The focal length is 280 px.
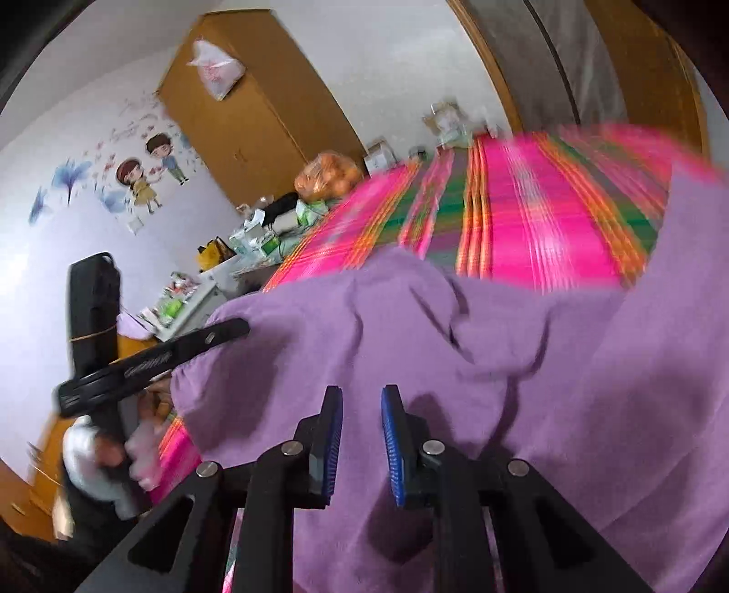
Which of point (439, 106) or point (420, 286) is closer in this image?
point (420, 286)

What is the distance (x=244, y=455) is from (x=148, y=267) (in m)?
1.73

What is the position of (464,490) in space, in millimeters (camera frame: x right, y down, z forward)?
(26, 42, 57)

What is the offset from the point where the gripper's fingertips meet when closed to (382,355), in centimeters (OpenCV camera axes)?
(1.2, -1.5, 4.7)

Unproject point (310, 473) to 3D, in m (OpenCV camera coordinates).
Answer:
(-0.014, 0.043, 0.069)

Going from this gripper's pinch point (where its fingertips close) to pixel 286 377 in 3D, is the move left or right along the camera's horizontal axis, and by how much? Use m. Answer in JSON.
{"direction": "left", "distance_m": 0.061}

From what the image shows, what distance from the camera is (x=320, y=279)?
0.28 metres

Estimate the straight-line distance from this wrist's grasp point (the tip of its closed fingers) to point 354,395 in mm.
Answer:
43

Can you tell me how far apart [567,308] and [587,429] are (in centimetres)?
6.5

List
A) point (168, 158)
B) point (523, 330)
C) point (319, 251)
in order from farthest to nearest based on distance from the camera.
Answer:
point (168, 158) > point (319, 251) > point (523, 330)

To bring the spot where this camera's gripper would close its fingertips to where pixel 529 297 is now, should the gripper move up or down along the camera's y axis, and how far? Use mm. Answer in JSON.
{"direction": "up", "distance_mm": 50}

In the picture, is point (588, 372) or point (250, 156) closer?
point (588, 372)

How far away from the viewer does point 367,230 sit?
364 millimetres

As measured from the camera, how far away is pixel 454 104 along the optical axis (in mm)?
1089

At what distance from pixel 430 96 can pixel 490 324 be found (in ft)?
5.40

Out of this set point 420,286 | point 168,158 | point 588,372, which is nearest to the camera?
point 588,372

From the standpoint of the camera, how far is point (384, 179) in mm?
524

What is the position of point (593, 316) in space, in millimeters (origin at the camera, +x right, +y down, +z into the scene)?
(121, -2, 108)

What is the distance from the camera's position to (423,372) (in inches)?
5.58

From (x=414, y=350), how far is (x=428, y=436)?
75 mm

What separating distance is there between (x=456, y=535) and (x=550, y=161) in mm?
420

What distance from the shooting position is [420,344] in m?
0.15

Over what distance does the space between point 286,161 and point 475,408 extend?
1.54m

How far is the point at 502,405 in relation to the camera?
10.3 centimetres

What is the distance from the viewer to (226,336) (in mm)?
213

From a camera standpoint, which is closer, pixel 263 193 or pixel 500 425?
pixel 500 425

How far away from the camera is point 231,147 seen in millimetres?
1322
